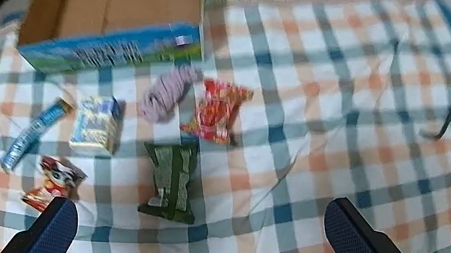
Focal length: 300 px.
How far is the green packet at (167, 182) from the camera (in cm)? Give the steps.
Real size ≈ 13.1 cm
Opposite edges: (165, 219), (170, 143)
Size in the image = √((170 - 165)² + (219 - 143)²) = 76 px
Distance = focal length × real size / size in the image = 300 × 13.1 / 76 = 51.7 cm
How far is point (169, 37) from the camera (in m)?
0.49
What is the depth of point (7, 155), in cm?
51.5
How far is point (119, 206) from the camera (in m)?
0.49
